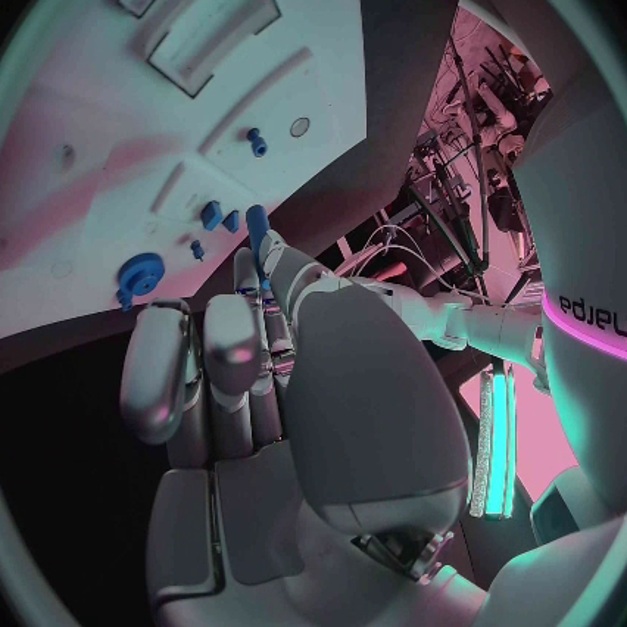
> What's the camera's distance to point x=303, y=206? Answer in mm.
356 mm
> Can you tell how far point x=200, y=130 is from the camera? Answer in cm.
12.0 cm
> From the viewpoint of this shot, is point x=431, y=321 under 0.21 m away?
no
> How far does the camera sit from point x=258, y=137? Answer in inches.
5.8 in
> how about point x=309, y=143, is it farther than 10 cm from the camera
yes
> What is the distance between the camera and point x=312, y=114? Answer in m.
0.167 m
